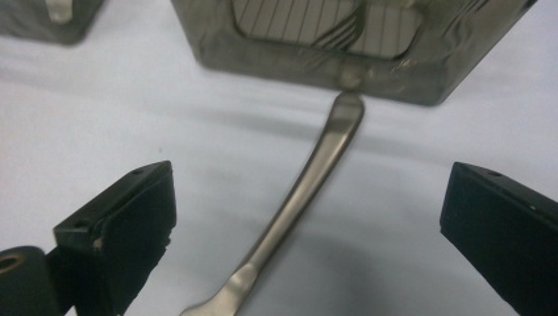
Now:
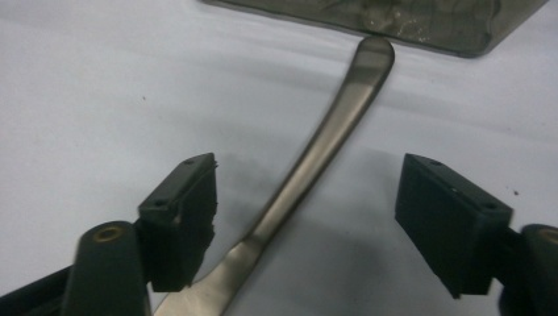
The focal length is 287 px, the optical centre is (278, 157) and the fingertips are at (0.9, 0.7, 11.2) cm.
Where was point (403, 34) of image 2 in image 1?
[371, 90]
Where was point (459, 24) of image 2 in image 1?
[418, 80]
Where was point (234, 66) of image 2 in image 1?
[233, 120]
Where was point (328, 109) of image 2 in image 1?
[310, 155]
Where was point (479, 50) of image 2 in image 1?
[435, 100]
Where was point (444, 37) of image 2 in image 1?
[405, 91]
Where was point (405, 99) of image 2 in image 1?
[376, 143]
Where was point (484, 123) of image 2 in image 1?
[443, 161]
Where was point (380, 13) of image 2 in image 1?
[352, 74]
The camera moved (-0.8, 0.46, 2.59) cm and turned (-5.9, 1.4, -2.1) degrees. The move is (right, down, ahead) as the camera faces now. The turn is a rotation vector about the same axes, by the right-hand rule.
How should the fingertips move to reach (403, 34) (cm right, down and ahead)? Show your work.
In image 1: (371, 90)
Lens distortion: small
Corrected for the turn = (371, 90) rotated by (5.9, -1.4, 2.1) degrees = (369, 62)
Disparity in x = 369 - 403 = -34 px
Pixels from centre = 369 - 278 = 91 px
Depth = (focal length * move right - pixels from centre * move ahead) / disparity = (287 * (-0.8) - 91 * 2.59) / (-34) = (-229.6 - 235.69) / (-34) = -465.29 / (-34) = 13.7 cm
Right of the camera = (x - centre x) * depth / focal length = (403 - 278) * 13.7 / 287 = 6.0 cm
Down from the camera = (y - centre y) * depth / focal length = (34 - 157) * 13.7 / 287 = -5.9 cm
Offset = (right, down, depth) - fingertips = (6.0, -5.9, 13.7) - (0.9, 0.7, 11.2) = (5.1, -6.6, 2.5) cm
Is that point where the fingertips would close? no
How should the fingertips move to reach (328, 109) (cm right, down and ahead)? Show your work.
In image 1: (310, 155)
Lens distortion: small
Corrected for the turn = (310, 155) rotated by (5.9, -1.4, 2.1) degrees = (304, 126)
Disparity in x = 304 - 328 = -24 px
Pixels from centre = 304 - 278 = 26 px
Depth = (focal length * move right - pixels from centre * move ahead) / disparity = (287 * (-0.8) - 26 * 2.59) / (-24) = (-229.6 - 67.34) / (-24) = -296.94 / (-24) = 12.4 cm
Right of the camera = (x - centre x) * depth / focal length = (328 - 278) * 12.4 / 287 = 2.2 cm
Down from the camera = (y - centre y) * depth / focal length = (109 - 157) * 12.4 / 287 = -2.1 cm
Offset = (right, down, depth) - fingertips = (2.2, -2.1, 12.4) - (0.9, 0.7, 11.2) = (1.3, -2.8, 1.2) cm
Is that point where the fingertips would close? no
